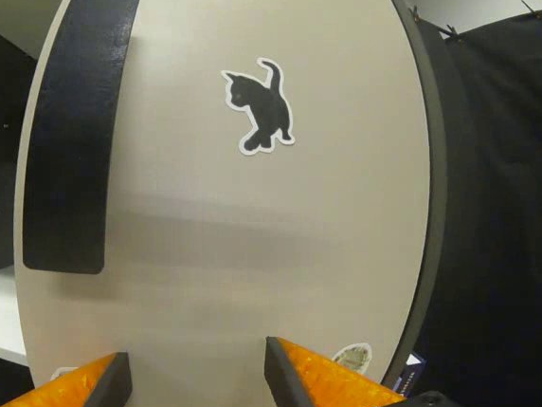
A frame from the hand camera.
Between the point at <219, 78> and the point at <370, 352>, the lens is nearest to the point at <219, 78>.
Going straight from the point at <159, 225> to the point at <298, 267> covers 8 centimeters.
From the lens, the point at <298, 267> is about 16 centimeters away.
